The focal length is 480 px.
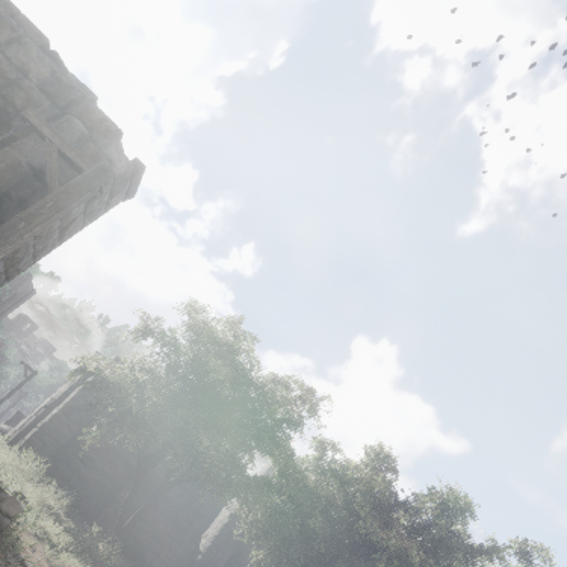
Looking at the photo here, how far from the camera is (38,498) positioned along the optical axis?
14679mm

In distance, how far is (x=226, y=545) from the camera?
25.9 metres

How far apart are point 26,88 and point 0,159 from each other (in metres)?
1.72

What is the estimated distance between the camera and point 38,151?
30.6ft

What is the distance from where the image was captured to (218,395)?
17437mm

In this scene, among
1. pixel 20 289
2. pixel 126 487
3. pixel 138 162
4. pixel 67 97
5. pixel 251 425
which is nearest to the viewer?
pixel 67 97

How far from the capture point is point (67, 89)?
10.1 meters

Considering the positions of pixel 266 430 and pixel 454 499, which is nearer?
pixel 454 499

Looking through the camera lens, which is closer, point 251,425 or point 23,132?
point 23,132

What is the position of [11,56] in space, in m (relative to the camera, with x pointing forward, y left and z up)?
(9.85, 5.02, 4.29)

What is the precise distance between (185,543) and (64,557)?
16.9 m

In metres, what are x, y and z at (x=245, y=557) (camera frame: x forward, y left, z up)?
(31.32, 2.09, -17.13)

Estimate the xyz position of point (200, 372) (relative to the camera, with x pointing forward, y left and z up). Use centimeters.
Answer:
(1808, 283, -319)

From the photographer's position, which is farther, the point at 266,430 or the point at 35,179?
the point at 266,430

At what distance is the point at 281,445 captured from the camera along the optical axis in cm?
1838

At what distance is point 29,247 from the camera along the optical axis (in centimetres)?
1026

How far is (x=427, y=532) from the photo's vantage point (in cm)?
1410

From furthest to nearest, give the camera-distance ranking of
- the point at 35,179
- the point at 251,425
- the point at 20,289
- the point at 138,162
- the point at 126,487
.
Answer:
the point at 20,289, the point at 126,487, the point at 251,425, the point at 138,162, the point at 35,179

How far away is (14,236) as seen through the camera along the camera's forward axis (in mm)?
7163

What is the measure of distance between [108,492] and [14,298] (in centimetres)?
4652

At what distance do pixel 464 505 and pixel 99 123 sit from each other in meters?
14.8

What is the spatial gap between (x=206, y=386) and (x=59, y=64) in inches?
422

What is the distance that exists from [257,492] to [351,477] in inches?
171
